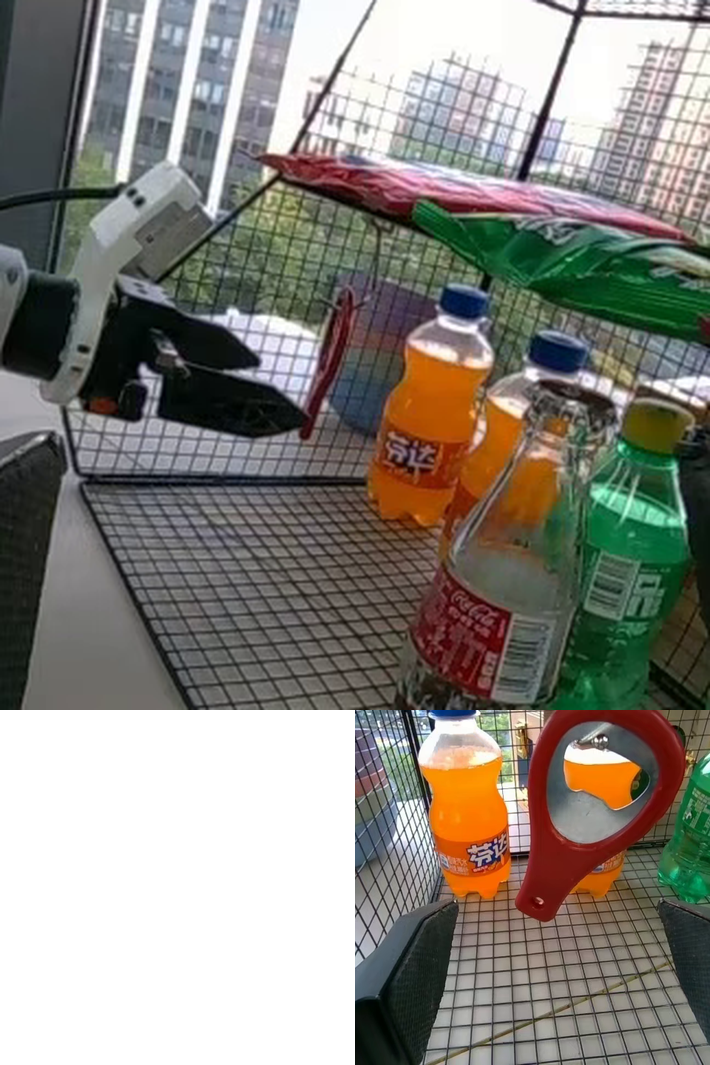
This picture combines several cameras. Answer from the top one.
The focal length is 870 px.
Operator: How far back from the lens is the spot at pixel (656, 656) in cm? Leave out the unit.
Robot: 47.1
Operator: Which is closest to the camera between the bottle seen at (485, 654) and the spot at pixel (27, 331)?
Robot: bottle seen at (485, 654)
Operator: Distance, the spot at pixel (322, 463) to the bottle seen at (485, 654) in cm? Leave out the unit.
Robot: 32.0
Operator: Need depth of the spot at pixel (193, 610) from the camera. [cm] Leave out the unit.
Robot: 40.4
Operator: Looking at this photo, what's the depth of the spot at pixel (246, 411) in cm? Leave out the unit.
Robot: 41.4
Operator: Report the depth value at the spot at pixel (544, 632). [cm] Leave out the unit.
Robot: 29.7
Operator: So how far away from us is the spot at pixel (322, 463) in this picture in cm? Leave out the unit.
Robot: 60.4
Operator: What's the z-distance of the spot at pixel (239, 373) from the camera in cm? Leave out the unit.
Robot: 41.7
